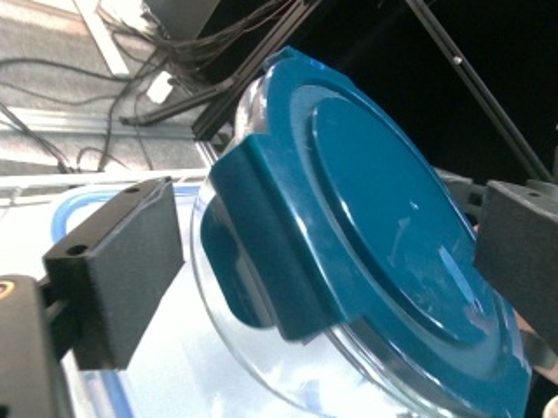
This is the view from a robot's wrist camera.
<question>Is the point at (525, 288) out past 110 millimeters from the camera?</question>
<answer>nope</answer>
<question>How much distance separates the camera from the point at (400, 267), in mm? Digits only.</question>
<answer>124</answer>
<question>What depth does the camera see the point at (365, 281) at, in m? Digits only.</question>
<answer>0.100</answer>
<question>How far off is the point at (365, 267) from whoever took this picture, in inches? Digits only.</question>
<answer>4.4</answer>
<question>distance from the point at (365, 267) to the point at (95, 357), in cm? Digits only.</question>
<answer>7.3</answer>
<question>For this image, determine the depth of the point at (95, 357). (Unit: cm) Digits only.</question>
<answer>8.0</answer>
